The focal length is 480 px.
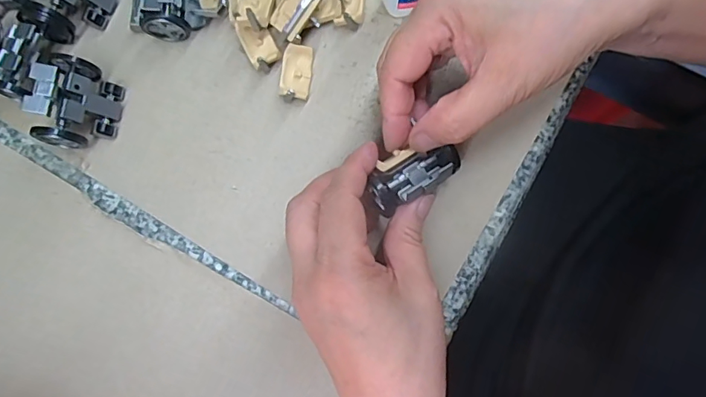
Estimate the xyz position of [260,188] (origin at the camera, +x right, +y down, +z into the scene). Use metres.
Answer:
(-0.053, -0.006, 0.278)

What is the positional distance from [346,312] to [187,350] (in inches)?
4.52

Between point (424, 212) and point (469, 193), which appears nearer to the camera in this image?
point (424, 212)

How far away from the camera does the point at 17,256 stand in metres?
0.273

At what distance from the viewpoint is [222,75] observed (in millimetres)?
292

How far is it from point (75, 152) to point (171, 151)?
0.057 m

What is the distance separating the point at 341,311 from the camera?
0.198 meters

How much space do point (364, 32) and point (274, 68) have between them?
5.9cm

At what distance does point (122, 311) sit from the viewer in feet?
0.882

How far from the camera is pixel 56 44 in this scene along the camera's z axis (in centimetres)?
29.7

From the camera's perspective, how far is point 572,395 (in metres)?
0.254

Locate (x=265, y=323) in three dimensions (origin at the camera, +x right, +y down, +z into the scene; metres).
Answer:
(-0.048, 0.068, 0.264)

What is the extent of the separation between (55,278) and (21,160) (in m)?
0.073

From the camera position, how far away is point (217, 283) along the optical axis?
0.268 m

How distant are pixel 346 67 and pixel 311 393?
0.614 ft

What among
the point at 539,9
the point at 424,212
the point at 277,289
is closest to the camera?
the point at 539,9

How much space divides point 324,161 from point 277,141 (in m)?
0.031

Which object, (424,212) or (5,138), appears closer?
(424,212)

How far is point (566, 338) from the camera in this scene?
0.288m

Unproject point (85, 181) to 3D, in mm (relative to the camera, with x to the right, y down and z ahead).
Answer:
(-156, -10, 281)

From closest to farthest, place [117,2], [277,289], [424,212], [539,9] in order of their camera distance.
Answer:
[539,9] → [424,212] → [277,289] → [117,2]

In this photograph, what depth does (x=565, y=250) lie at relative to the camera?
34.8 cm

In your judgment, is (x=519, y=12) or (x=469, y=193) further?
(x=469, y=193)
